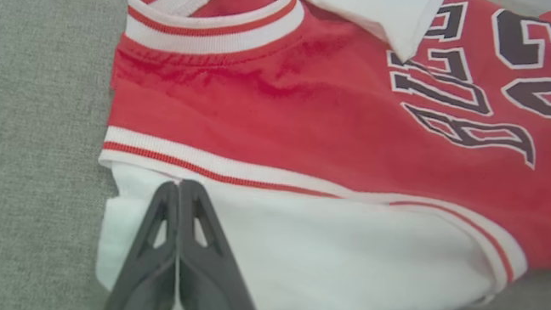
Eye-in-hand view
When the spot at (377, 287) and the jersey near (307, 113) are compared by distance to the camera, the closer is the spot at (377, 287).
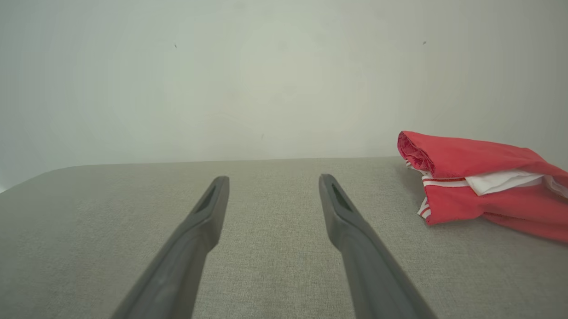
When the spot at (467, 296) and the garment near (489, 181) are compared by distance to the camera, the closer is the spot at (467, 296).
